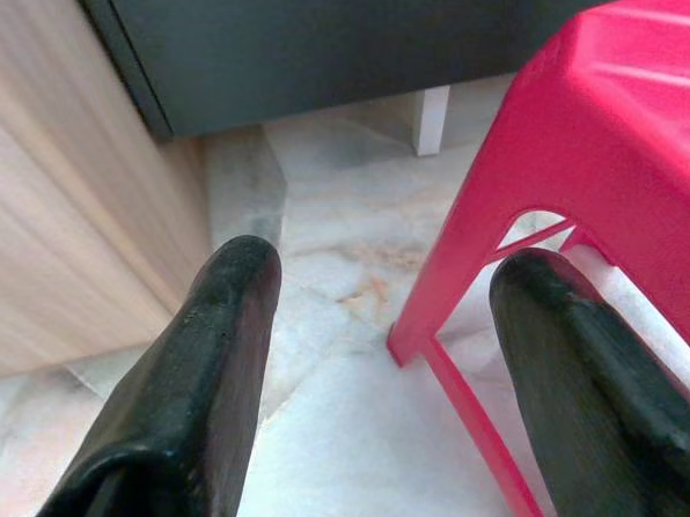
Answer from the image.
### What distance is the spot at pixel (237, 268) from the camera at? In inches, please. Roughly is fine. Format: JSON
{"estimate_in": 3}

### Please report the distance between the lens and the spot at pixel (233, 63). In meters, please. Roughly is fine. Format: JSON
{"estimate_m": 0.44}

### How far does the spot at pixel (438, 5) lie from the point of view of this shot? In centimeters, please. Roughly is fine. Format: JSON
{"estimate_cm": 44}

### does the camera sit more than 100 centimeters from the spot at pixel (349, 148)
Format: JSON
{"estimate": false}

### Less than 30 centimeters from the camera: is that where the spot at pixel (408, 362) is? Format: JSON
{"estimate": false}

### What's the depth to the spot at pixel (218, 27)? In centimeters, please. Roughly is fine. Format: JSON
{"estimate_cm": 41}

